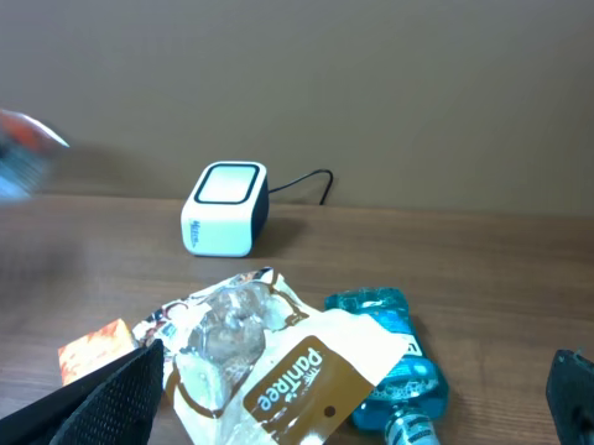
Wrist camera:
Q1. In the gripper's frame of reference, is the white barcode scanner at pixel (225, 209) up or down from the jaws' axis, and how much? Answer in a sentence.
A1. Move 5 inches down.

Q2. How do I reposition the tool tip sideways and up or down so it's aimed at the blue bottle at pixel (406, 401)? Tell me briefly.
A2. About 1 inch right and 6 inches down.

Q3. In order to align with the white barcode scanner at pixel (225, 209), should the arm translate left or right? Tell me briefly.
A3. Easy: left.

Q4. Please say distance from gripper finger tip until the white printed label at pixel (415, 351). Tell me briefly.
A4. 9 inches from the fingertips.

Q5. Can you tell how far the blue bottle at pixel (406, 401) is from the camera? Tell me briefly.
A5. Maybe 11 inches.

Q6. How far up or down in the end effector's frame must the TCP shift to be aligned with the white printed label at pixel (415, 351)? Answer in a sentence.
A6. It's 6 inches down.

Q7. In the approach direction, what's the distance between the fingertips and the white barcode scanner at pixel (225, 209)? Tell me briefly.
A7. About 15 inches along the axis.

